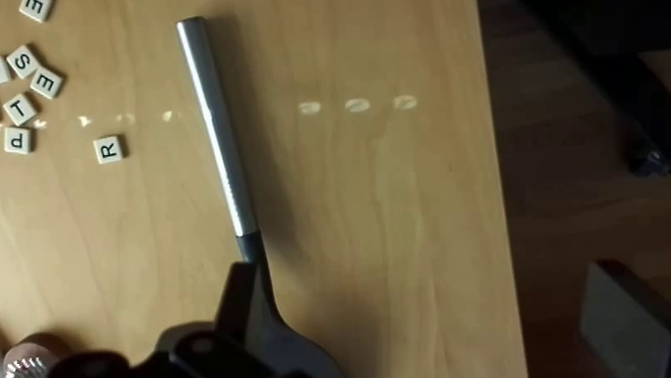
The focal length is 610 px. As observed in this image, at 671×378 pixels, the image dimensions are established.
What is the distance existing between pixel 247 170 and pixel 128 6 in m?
0.15

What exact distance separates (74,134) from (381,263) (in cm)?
25.4

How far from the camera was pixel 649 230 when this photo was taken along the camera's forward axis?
1.21 m

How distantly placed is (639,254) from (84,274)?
3.575 feet

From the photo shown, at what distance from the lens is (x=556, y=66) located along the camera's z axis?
45.52 inches

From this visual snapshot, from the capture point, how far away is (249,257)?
1.449 feet

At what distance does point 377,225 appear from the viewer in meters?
0.46

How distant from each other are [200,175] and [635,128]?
2.878 ft

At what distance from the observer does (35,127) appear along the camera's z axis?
1.499ft

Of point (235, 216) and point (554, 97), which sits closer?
point (235, 216)

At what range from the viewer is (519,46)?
1152 millimetres

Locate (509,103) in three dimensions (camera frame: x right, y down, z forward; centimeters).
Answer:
(32.9, -16.1, 117.2)

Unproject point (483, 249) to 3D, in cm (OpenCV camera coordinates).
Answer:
(11.1, 4.6, 46.0)

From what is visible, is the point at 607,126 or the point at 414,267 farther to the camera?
the point at 607,126

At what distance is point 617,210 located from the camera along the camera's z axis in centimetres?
120.2

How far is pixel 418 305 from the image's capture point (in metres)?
0.47

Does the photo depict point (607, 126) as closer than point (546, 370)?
Yes

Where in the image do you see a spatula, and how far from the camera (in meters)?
[216, 126], 0.432 meters
